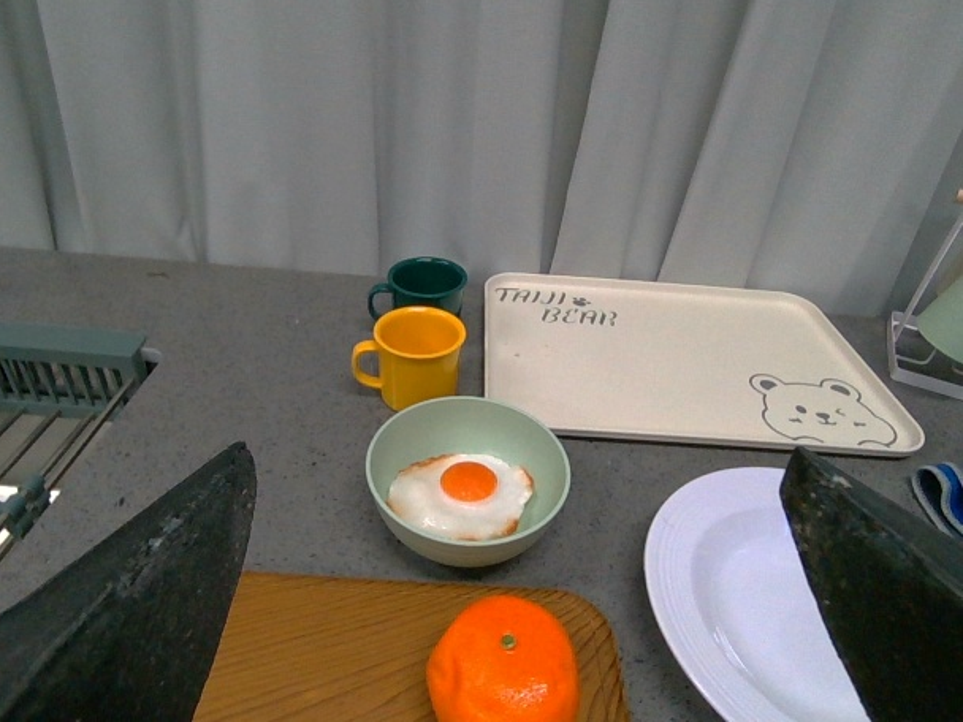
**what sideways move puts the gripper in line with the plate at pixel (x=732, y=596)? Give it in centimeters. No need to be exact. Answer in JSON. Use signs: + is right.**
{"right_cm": 17}

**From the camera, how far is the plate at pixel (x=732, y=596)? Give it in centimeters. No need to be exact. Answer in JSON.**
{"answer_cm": 40}

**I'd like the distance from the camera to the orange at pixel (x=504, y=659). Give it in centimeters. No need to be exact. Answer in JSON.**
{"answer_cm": 29}

